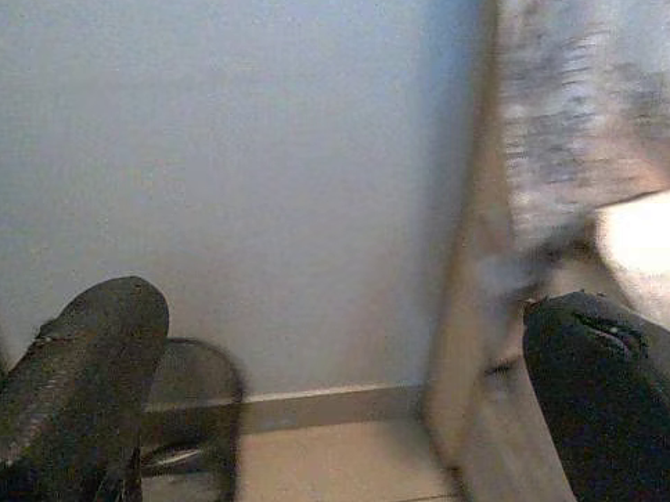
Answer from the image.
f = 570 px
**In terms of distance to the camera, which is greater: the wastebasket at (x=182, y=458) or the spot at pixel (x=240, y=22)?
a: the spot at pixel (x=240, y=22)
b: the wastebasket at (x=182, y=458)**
b: the wastebasket at (x=182, y=458)

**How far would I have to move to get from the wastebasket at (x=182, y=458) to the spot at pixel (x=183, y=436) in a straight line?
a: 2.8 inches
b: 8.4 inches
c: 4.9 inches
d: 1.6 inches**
d: 1.6 inches

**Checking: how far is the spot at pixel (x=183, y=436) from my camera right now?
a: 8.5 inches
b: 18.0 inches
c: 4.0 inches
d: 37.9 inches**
d: 37.9 inches

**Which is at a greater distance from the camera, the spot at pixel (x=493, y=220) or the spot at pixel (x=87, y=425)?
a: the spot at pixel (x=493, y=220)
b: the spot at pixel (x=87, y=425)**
a: the spot at pixel (x=493, y=220)

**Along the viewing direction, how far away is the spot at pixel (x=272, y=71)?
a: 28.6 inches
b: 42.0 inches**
a: 28.6 inches

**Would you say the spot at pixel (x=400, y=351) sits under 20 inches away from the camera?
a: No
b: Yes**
a: No

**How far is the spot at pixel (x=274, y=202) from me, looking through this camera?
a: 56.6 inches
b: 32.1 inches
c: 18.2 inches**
b: 32.1 inches

